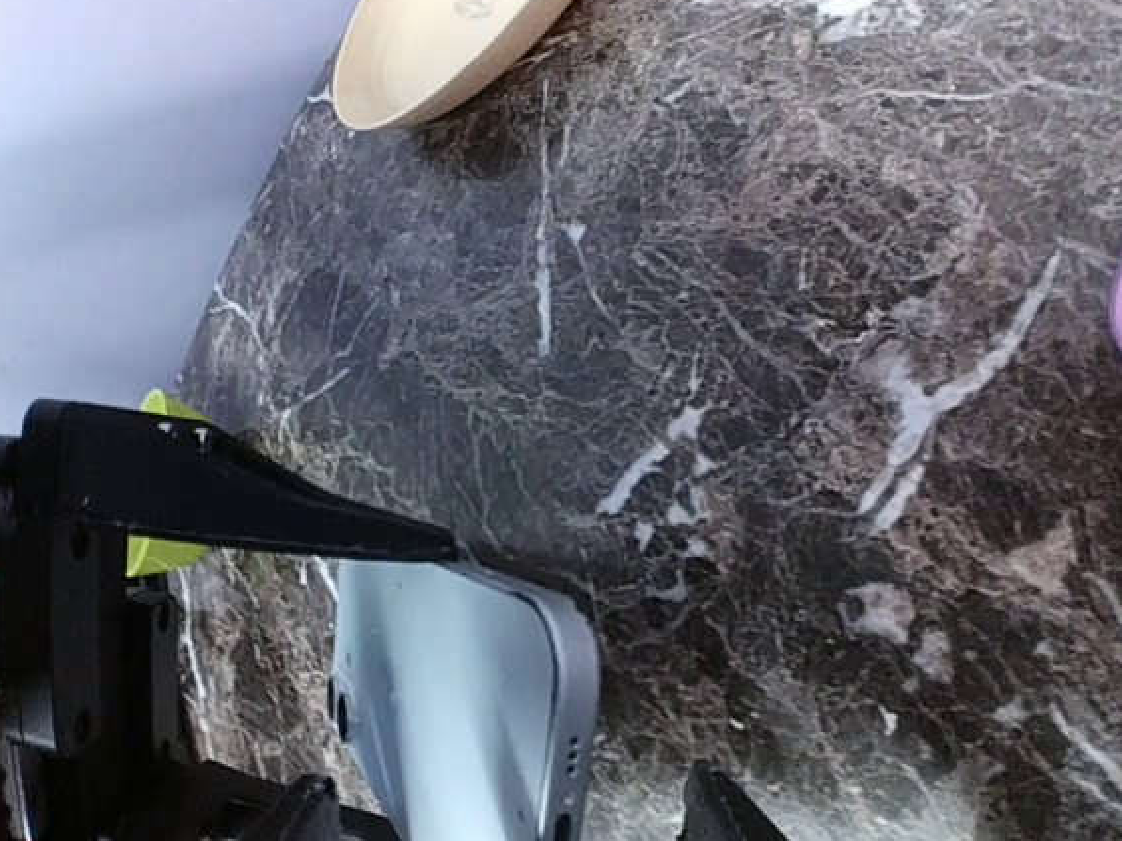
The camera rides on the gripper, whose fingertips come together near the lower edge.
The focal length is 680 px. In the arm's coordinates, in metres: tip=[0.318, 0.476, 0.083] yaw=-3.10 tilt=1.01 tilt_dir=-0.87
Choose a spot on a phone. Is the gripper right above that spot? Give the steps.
Phone: pixel (464, 671)
Going straight down, the gripper lands at: (517, 808)
Gap right in the picture ≈ -0.018 m
Gap up in the picture ≈ 0.022 m
Picture right, in the arm's axes = (cos(yaw), sin(yaw)) = (cos(-3.10), sin(-3.10)) = (-0.999, -0.042)
Picture up, in the arm's axes = (-sin(yaw), cos(yaw)) = (0.042, -0.999)
Move = gap right · picture right + gap up · picture up = -0.018 · (-0.999, -0.042) + 0.022 · (0.042, -0.999) = (0.019, -0.021) m
Goal = tip + move = (0.318, 0.476) + (0.019, -0.021) = (0.337, 0.455) m
Length of the move = √(0.019² + (-0.021)²) = 0.028 m
Lined up (within 0.02 m)? 0.028 ≥ 0.02, so no
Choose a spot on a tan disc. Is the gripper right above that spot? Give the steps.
Tan disc: pixel (425, 46)
Going straight down, the gripper lands at: (517, 808)
Gap right in the picture ≈ -0.116 m
Gap up in the picture ≈ 0.311 m
Picture right, in the arm's axes = (cos(yaw), sin(yaw)) = (cos(-3.10), sin(-3.10)) = (-0.999, -0.042)
Picture up, in the arm's axes = (-sin(yaw), cos(yaw)) = (0.042, -0.999)
Move = gap right · picture right + gap up · picture up = -0.116 · (-0.999, -0.042) + 0.311 · (0.042, -0.999) = (0.129, -0.306) m
Goal = tip + move = (0.318, 0.476) + (0.129, -0.306) = (0.447, 0.170) m
Length of the move = √(0.129² + (-0.306)²) = 0.332 m
Lined up (within 0.02 m)? 0.332 ≥ 0.02, so no
